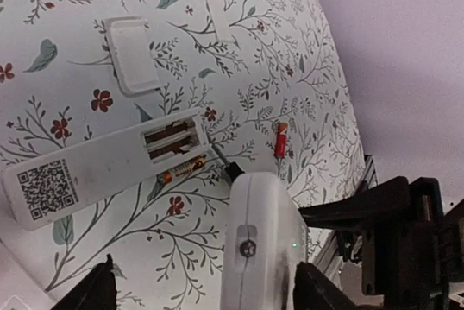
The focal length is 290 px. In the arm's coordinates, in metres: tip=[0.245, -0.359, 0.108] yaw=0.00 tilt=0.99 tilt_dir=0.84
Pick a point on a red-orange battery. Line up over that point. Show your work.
Red-orange battery: pixel (282, 127)
Spot straight below the gripper: (205, 278)
Gap right in the image ≈ 0.224 m
Gap up in the image ≈ 0.108 m
Image right, in the arm's axes = (cos(yaw), sin(yaw)) = (cos(0.00), sin(0.00)) = (1.000, 0.000)
Image up, in the arm's axes = (-sin(yaw), cos(yaw)) = (0.000, 1.000)
Move = gap right * image right + gap up * image up = 0.224 * (1.000, 0.000) + 0.108 * (0.000, 1.000) = (0.224, 0.108) m
Target = tip + move = (0.245, -0.359) + (0.224, 0.108) = (0.469, -0.251) m
Length of the move = sqrt(0.224^2 + 0.108^2) = 0.249 m
Lined up to begin with (within 0.02 m)? 0.249 >= 0.02, so no
